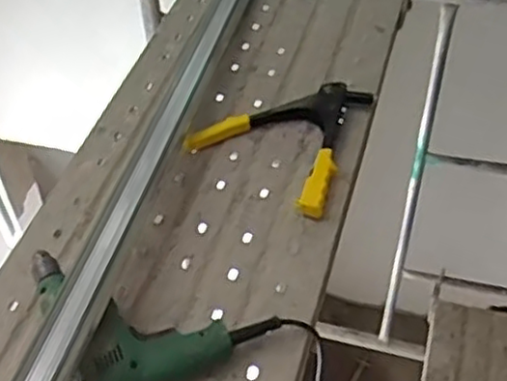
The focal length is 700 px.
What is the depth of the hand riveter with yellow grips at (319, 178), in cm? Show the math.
Endpoints: (184, 142), (325, 205)
Actual span: about 21.9 cm
Span in pixels = sqrt((325 - 184)^2 + (205 - 142)^2) = 154 px
Distance = focal length * actual span / span in pixels = 700 * 21.9 / 154 = 99.5 cm
